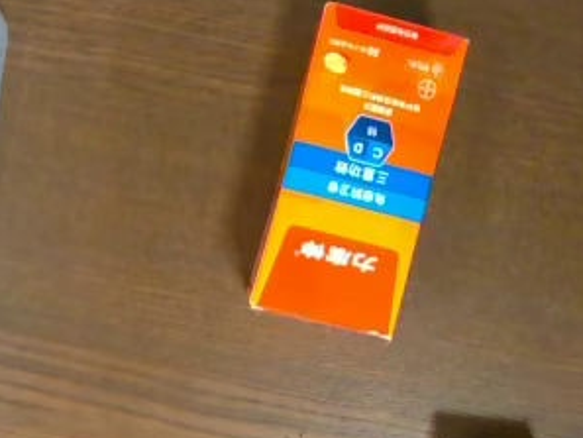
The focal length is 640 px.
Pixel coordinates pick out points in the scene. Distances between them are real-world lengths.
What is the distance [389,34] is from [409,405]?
7.42 inches

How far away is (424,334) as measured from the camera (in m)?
0.340

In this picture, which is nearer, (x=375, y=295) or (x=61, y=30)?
(x=375, y=295)

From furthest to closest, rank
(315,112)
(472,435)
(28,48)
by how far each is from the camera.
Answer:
(472,435), (28,48), (315,112)

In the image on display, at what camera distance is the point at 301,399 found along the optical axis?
0.334m

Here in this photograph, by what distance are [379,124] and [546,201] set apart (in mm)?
112

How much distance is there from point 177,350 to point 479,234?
169 mm

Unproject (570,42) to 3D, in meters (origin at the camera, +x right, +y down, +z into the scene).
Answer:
(0.146, -0.093, 0.347)

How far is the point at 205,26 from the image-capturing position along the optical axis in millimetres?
327

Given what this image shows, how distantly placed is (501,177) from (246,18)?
15.7 cm

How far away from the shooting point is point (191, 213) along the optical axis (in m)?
0.327

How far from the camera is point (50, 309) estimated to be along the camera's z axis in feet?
1.052

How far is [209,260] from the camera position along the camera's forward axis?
329 millimetres

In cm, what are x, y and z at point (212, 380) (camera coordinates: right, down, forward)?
(-4.1, 8.4, 32.9)

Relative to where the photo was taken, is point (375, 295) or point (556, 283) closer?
point (375, 295)

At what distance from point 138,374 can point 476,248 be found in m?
0.188

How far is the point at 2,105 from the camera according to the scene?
318 mm

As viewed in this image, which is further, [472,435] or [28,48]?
[472,435]

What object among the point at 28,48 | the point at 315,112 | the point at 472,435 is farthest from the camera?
the point at 472,435

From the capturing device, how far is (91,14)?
0.321m

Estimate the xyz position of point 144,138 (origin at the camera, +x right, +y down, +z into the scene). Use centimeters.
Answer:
(-7.7, -4.1, 32.5)

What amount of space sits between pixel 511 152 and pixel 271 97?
12.9 cm

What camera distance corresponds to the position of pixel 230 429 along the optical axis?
331 mm
